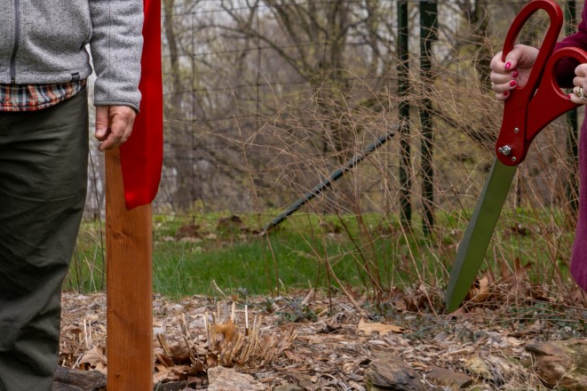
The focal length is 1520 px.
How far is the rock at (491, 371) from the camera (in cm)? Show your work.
Edge pixels: (465, 358), (526, 384)
Physical span ≈ 22.4 cm
Apparent span = sqrt((526 - 465)^2 + (384 - 358)^2) = 66 px
Depth = focal length * physical span / apparent span = 1520 * 22.4 / 66 = 515.9 cm
